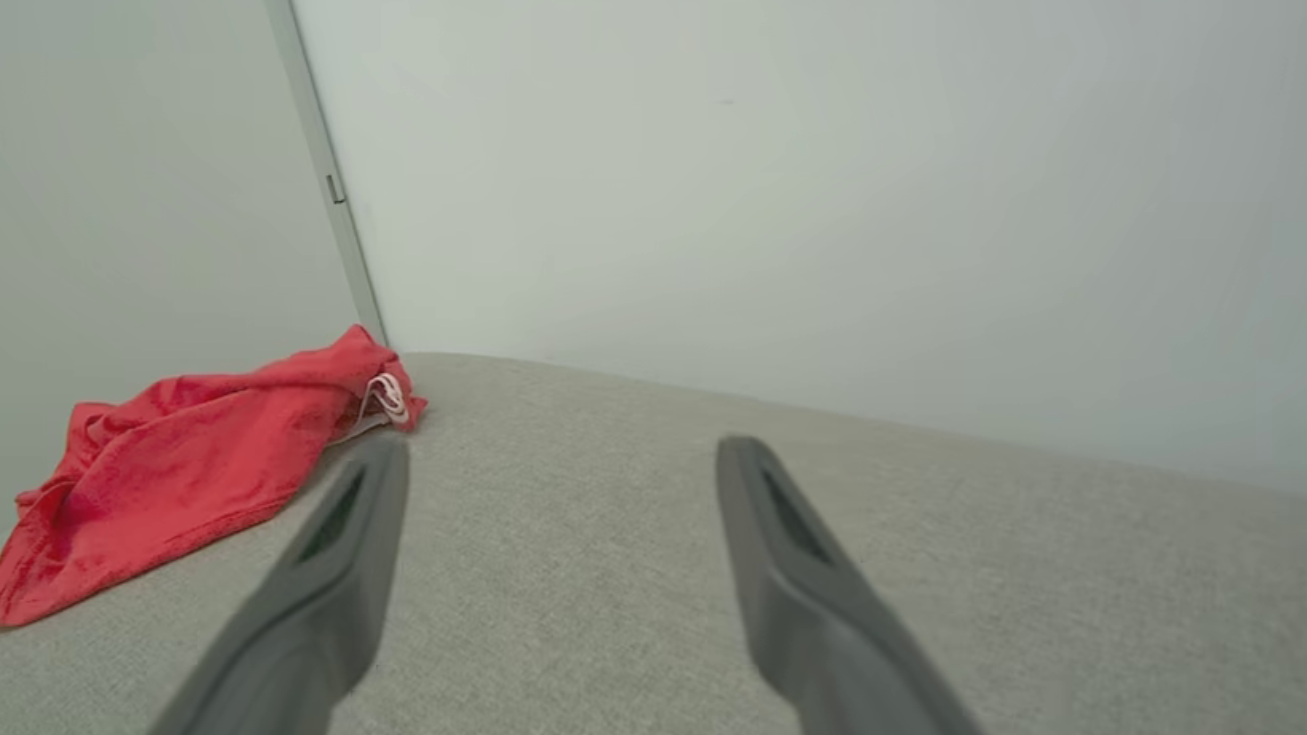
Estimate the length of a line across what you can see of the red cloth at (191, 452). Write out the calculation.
Actual size ~ 23.3 cm
Edge pixels: (11, 532), (400, 362)
Size in pixels = sqrt((400 - 11)**2 + (532 - 362)**2) = 425 px
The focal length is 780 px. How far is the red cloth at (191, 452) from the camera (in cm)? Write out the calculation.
Distance from the camera = focal length * actual size / size in pixels = 780 * 23.3 / 425 = 42.8 cm
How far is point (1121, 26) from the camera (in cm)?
43.5
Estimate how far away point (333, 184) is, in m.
0.955
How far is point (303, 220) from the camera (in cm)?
93.4
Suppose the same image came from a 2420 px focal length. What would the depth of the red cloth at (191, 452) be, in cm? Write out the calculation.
Distance from the camera = focal length * actual size / size in pixels = 2420 * 23.3 / 425 = 132.7 cm
